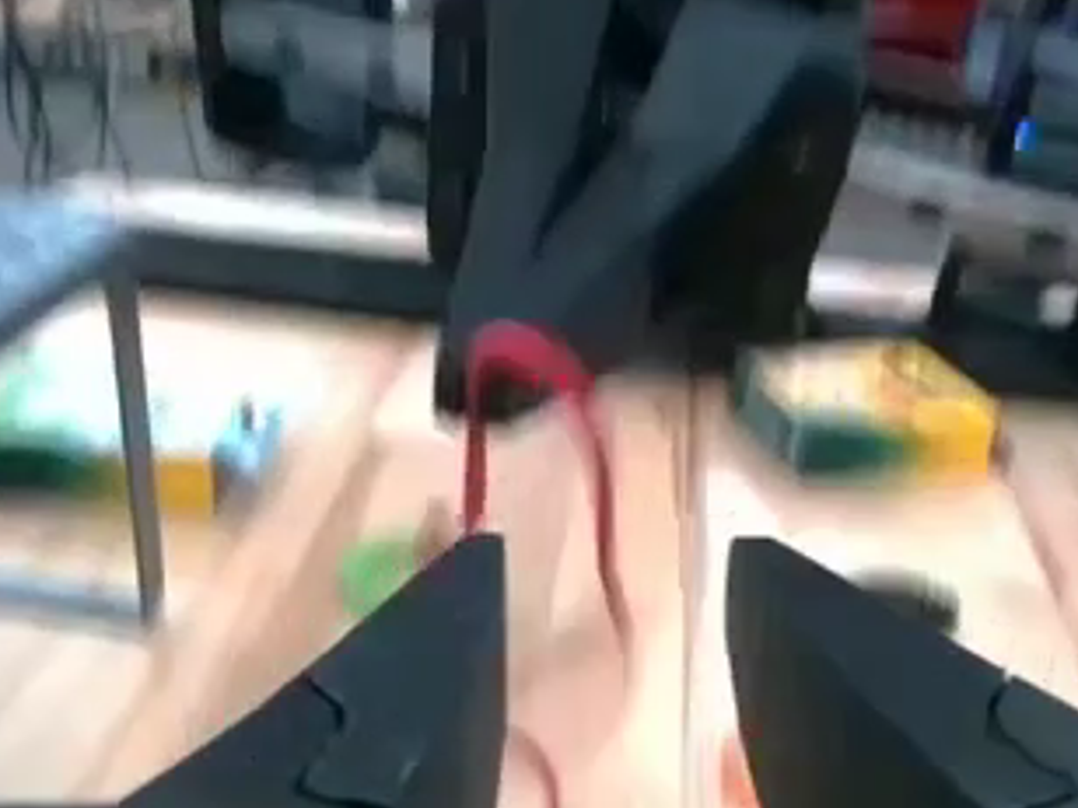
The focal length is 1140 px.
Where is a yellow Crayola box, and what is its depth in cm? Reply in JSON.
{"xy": [866, 407], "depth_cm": 49.6}
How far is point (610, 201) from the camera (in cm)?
16.3
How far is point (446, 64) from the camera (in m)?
0.192
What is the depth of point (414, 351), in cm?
58.0
